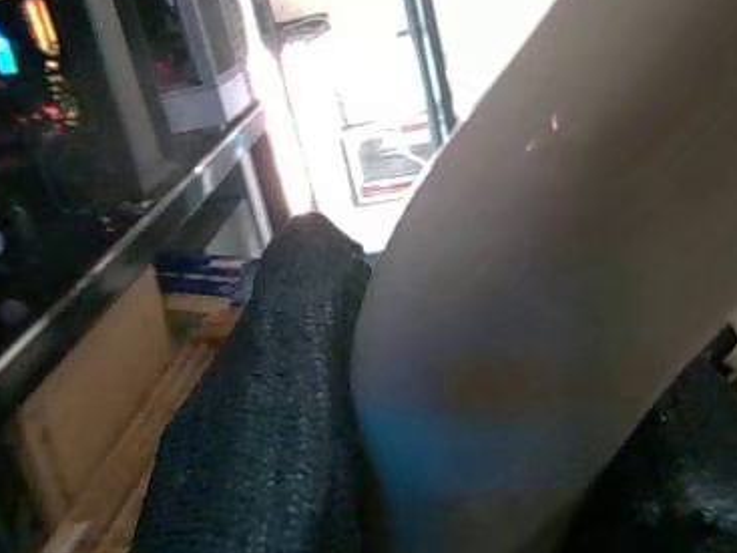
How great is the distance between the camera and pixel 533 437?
0.063m

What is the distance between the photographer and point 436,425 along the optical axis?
0.064m

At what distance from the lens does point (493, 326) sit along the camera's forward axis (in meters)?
0.061

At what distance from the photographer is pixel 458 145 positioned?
0.062 m

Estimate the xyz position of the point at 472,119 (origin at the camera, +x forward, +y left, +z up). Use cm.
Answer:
(6.2, -0.8, 1.2)

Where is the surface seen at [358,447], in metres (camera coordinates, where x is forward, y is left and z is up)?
(0.062, 0.001, -0.013)

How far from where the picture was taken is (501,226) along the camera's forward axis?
0.190 ft

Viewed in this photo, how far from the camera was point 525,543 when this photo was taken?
6.8 cm

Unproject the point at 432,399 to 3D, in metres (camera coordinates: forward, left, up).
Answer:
(0.064, -0.005, -0.009)

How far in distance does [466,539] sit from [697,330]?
0.081 ft

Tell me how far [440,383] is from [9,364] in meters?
0.984

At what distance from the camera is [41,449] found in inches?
39.99

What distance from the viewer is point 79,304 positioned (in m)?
1.096

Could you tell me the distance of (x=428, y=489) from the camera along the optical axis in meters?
0.065

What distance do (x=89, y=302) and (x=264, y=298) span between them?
1114mm
